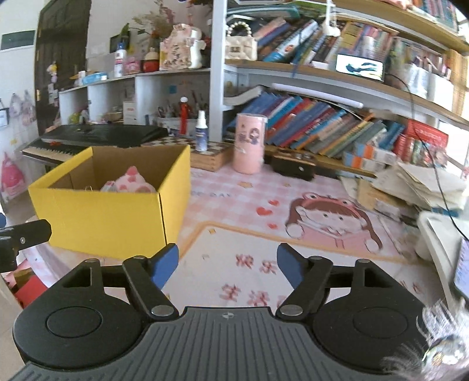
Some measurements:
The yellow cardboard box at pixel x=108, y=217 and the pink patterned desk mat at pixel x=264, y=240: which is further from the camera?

pink patterned desk mat

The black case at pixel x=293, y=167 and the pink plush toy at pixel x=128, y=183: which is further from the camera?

black case

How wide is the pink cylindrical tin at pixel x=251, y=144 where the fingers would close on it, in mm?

83

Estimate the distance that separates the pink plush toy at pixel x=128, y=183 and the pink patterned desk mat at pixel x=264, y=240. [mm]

261

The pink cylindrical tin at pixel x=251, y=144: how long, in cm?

17

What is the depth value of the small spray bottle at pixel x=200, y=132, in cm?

60

